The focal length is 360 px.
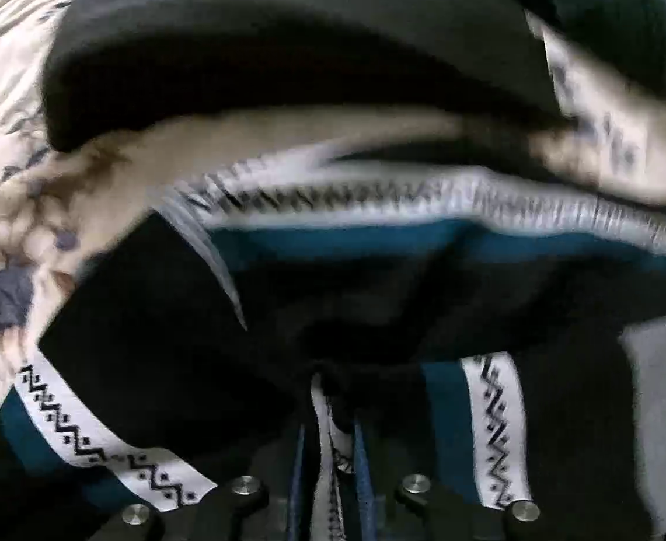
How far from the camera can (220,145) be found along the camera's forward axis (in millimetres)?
177

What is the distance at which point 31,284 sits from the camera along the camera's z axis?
0.494 ft

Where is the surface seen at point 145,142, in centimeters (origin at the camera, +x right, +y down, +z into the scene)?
(-10.5, -7.6, 17.7)

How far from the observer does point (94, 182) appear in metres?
0.17

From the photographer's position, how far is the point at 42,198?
0.541ft

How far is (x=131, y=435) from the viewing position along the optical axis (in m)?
0.12

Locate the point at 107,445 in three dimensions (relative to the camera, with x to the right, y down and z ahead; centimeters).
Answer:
(-9.3, 6.8, 11.3)

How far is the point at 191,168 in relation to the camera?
173 millimetres

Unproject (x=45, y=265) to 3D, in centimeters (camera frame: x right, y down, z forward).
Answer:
(-16.0, -0.9, 15.5)

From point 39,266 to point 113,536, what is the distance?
16.9 centimetres

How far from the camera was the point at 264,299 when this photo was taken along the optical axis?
0.480ft

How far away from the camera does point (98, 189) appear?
170 millimetres

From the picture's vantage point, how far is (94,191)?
0.17 metres
